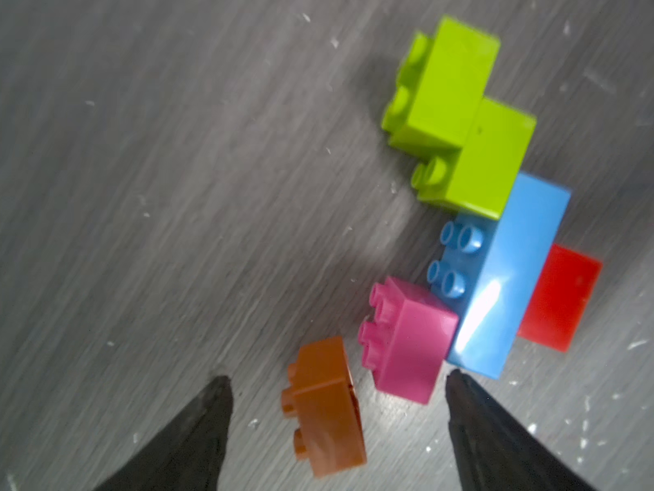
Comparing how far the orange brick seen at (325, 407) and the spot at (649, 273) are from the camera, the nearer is the orange brick seen at (325, 407).
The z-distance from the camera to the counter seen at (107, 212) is 114 mm.
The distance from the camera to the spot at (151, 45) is 107 mm.
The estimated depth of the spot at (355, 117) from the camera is 111 mm.
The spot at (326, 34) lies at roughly 107 mm from the camera.
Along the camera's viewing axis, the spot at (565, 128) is 112 mm out.
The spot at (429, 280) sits 112 mm from the camera.
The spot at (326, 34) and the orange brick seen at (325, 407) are 128 mm apart.
